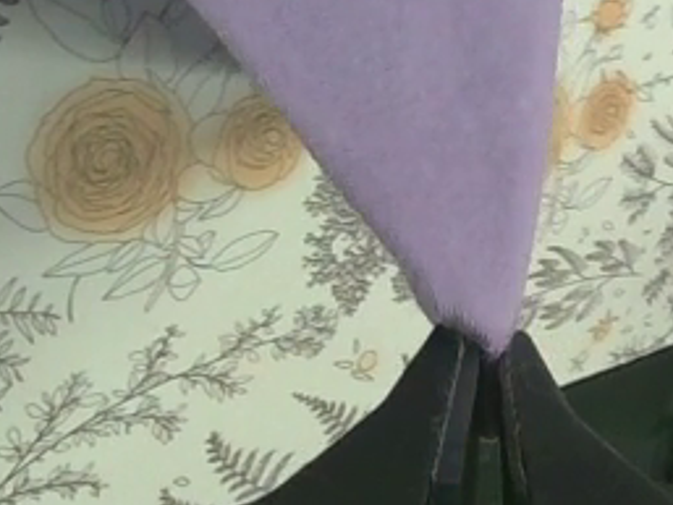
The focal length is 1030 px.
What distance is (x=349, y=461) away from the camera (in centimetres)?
9.3

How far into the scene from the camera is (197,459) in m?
0.302

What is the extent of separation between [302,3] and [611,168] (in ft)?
0.796

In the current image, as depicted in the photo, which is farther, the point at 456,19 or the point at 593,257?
the point at 593,257

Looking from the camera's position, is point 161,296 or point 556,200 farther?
point 556,200

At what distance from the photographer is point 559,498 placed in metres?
0.081

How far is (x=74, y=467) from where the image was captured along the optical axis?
0.277 m

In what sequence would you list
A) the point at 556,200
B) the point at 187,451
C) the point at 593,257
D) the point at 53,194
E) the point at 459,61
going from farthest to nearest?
the point at 593,257, the point at 556,200, the point at 187,451, the point at 53,194, the point at 459,61

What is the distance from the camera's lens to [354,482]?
8.7 cm

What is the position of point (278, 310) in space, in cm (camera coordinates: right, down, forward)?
(-1.6, 1.6, 30.1)

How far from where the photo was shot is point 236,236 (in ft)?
0.922

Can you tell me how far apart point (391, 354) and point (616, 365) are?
140 mm

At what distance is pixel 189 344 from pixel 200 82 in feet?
0.238

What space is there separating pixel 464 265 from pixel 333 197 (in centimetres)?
15.2

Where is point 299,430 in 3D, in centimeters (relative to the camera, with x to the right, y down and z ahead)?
(-1.0, 5.5, 32.4)

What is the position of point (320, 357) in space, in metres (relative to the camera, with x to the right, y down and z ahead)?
(-0.004, 0.032, 0.318)

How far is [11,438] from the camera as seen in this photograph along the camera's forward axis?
0.262 metres

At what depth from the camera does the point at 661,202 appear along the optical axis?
0.407 m

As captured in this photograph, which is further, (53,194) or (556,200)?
(556,200)

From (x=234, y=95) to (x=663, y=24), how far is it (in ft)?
0.596

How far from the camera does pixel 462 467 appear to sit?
0.094 metres

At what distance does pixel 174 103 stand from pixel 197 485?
0.116 m

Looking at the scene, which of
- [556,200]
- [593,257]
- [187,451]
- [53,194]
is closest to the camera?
[53,194]
